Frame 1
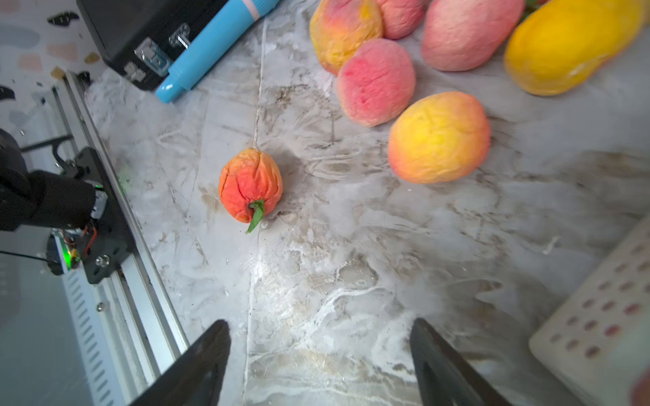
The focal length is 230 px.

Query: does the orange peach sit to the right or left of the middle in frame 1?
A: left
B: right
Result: B
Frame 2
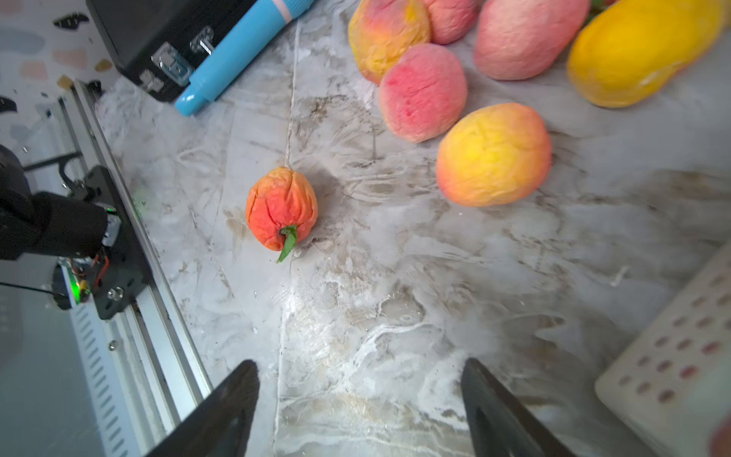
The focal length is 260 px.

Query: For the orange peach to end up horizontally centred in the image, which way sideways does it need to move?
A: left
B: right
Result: A
